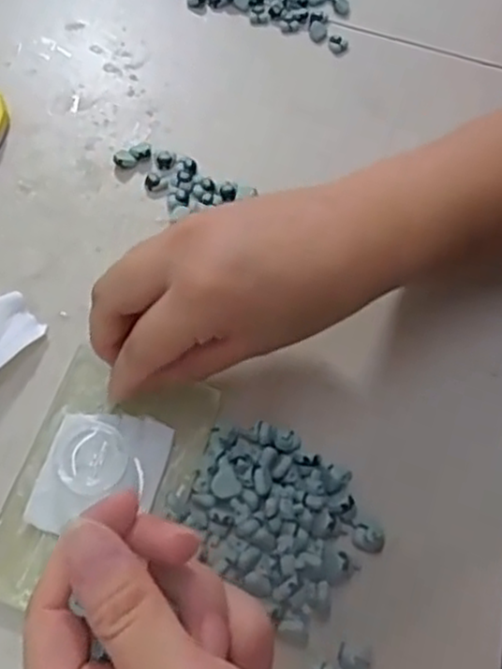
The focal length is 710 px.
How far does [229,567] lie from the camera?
11.60 inches

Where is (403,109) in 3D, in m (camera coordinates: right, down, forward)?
(0.094, -0.142, 0.432)

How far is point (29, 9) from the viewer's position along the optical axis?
0.432m

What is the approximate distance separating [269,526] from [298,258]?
109 mm

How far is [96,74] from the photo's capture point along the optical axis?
0.414 metres

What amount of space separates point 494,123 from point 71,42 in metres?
0.260

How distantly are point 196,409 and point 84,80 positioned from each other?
218 millimetres

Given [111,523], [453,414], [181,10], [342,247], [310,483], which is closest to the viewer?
[111,523]

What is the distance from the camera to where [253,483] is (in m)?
0.305

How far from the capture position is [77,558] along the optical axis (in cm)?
22.0

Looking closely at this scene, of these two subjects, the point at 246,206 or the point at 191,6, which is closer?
the point at 246,206

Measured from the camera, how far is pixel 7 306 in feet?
1.087

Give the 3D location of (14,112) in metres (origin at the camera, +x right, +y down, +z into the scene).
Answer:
(-0.137, -0.129, 0.392)

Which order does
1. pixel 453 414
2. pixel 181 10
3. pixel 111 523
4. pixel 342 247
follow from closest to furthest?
pixel 111 523
pixel 342 247
pixel 453 414
pixel 181 10

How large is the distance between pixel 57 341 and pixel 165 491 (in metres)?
0.087

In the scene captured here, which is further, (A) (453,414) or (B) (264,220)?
(A) (453,414)

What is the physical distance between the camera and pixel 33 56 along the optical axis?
1.369ft

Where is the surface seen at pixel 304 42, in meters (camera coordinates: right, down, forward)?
(0.036, -0.193, 0.447)

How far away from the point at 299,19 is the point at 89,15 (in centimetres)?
13.9

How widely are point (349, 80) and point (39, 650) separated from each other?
353mm

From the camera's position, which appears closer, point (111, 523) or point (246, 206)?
point (111, 523)

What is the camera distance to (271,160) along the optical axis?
39.1 centimetres

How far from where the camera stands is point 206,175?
0.382 metres
